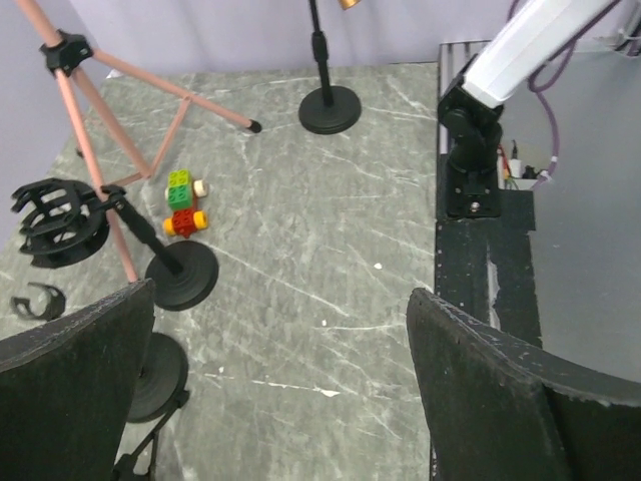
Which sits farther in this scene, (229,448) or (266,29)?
(266,29)

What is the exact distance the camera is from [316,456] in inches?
18.67

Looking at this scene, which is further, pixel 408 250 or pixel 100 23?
pixel 100 23

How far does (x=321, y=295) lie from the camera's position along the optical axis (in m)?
0.578

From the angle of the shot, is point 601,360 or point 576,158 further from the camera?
point 576,158

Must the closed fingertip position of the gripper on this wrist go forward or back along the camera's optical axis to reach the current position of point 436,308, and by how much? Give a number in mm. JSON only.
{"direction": "back", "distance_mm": 27}

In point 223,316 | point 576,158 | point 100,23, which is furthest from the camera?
point 100,23

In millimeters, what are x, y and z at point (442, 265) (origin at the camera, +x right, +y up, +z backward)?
(159, -32, -575)

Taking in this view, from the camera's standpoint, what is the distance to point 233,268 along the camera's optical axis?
61.9 centimetres

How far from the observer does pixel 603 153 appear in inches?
24.88

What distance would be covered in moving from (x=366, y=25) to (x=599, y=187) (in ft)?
1.578

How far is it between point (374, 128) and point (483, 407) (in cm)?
67.6

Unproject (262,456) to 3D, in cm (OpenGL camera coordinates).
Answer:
(-6.5, -24.3, -48.1)

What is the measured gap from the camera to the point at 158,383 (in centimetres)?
52.6

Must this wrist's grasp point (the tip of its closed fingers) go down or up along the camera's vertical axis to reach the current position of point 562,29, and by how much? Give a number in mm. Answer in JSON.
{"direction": "up", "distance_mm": 223}

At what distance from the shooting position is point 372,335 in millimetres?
540

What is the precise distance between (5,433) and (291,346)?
1.595 ft

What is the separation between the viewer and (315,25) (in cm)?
63.3

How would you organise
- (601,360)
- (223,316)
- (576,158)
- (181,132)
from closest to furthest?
(601,360) → (223,316) → (576,158) → (181,132)

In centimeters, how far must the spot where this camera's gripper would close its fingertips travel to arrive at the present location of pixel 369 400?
39.4

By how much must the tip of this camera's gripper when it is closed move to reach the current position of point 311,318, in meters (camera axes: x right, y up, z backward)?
(0.003, -0.082, -0.414)

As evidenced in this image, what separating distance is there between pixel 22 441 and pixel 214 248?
1.891 feet

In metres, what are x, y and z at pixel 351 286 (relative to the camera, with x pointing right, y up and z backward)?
(0.040, -0.061, -0.580)

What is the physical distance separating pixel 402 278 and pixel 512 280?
13.4cm

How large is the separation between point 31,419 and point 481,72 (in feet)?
1.769

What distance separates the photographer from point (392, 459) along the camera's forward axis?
464 millimetres

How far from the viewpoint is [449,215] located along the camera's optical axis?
61.2cm
